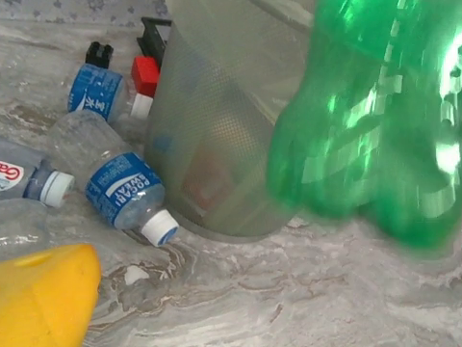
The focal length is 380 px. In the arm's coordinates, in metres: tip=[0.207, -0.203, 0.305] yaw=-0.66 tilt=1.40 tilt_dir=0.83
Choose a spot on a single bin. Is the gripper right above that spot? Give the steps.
Single bin: pixel (228, 83)
Spot straight below the gripper: below the image
Offset right in the image: about -0.013 m
Offset up in the image: about 0.198 m
Image right, in the arm's axes = (cos(yaw), sin(yaw)) = (cos(-0.66), sin(-0.66)) = (0.790, -0.613)
Image up, in the arm's axes = (-sin(yaw), cos(yaw)) = (0.613, 0.790)
Move = offset right * image right + offset up * image up = -0.013 * (0.790, -0.613) + 0.198 * (0.613, 0.790) = (0.111, 0.164) m
Goal = tip + move = (0.207, -0.203) + (0.111, 0.164) = (0.318, -0.039) m
Distance to move = sqrt(0.111^2 + 0.164^2) = 0.198 m
Lined up (within 0.02 m)? 0.198 >= 0.02, so no
